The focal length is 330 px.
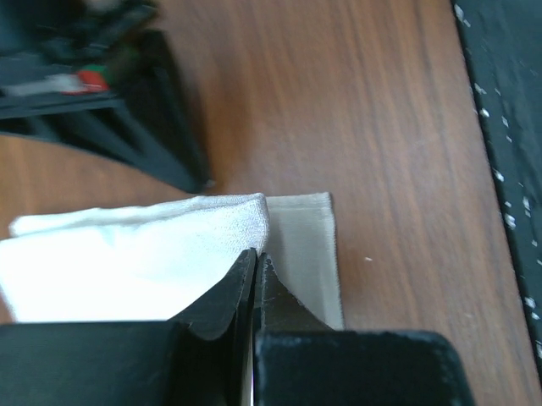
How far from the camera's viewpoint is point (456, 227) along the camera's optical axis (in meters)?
0.176

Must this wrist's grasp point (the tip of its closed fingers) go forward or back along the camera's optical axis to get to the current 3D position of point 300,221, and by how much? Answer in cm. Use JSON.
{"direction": "forward", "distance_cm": 5.4}

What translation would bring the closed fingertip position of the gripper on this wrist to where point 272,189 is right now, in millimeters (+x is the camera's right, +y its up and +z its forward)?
(6, 34, 61)

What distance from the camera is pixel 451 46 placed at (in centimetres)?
17.9

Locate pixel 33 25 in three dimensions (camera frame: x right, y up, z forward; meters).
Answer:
(-0.096, 0.071, 0.129)

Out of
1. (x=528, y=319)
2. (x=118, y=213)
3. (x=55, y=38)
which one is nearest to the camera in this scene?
(x=55, y=38)

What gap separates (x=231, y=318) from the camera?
0.076 m

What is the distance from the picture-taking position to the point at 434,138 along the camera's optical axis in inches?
7.11

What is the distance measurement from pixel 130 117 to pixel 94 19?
0.044 meters

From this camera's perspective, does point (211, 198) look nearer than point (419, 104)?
No

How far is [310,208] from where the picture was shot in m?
0.201

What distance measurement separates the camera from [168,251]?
8.08 inches

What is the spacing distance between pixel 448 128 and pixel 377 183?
4.7 centimetres

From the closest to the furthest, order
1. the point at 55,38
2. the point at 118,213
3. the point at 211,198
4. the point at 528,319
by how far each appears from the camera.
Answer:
the point at 55,38
the point at 528,319
the point at 211,198
the point at 118,213

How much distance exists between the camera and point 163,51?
0.546 ft

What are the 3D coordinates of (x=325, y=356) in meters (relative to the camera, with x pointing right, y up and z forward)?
(0.005, -0.015, 0.032)

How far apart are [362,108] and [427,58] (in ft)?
0.143

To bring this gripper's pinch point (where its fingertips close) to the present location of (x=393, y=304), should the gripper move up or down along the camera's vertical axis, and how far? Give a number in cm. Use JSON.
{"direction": "down", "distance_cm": 3.1}

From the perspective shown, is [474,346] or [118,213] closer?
[474,346]

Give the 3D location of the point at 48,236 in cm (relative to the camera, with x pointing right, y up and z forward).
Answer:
(-16.5, -2.2, 23.7)

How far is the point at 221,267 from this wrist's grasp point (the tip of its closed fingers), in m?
0.058

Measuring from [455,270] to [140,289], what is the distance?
0.198 m

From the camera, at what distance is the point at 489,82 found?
0.561 ft

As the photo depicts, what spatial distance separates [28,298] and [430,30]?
338mm

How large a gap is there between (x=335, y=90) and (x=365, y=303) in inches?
4.98

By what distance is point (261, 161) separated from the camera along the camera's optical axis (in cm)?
21.1
